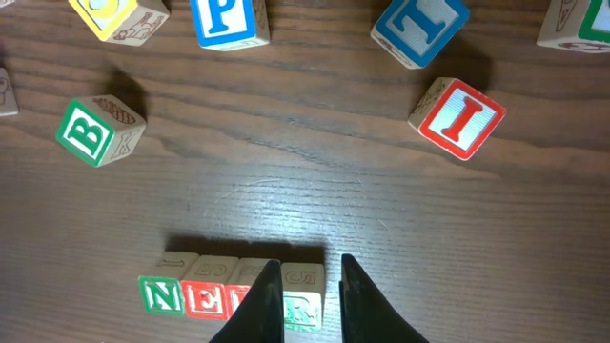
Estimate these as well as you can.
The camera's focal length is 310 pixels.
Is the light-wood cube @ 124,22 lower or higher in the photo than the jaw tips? higher
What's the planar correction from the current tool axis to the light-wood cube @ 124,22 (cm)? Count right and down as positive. [-9.0, -7.5]
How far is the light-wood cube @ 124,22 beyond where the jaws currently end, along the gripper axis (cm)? 9.9
